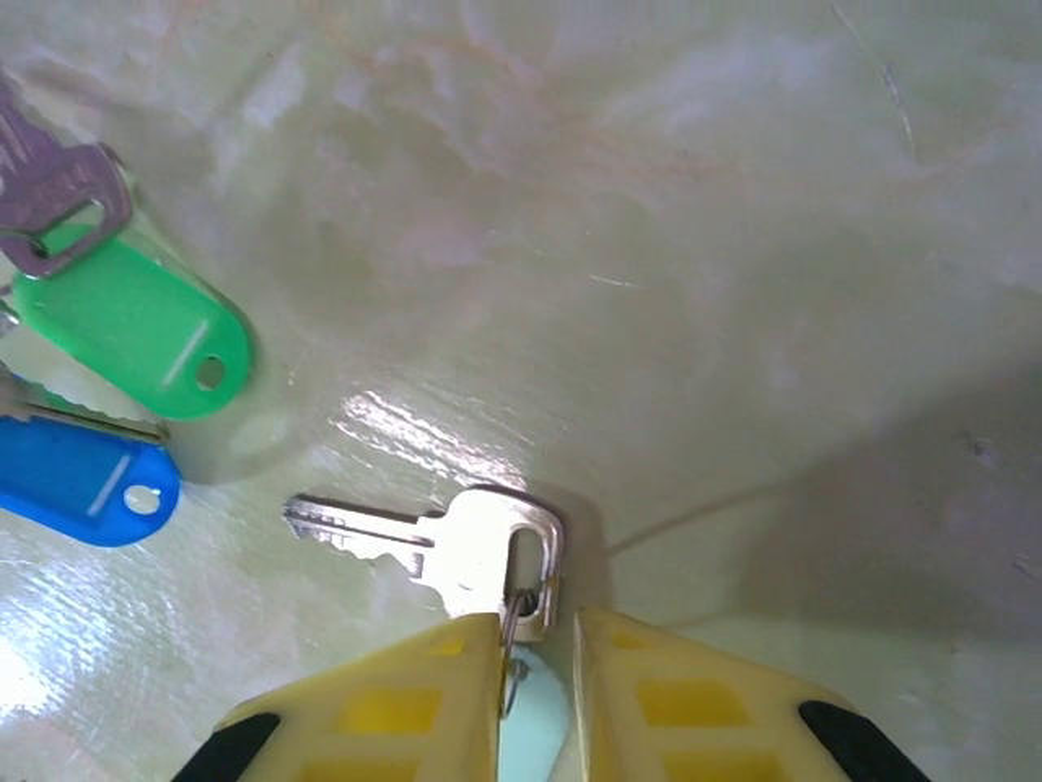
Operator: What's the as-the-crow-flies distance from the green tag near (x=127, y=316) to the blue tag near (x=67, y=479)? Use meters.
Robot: 0.031m
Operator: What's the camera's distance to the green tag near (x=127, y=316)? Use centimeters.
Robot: 11.1cm
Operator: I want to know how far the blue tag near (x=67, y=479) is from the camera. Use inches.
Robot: 4.4in
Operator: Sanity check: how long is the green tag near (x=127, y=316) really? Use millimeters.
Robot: 37mm
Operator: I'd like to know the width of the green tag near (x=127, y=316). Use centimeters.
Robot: 2.2cm
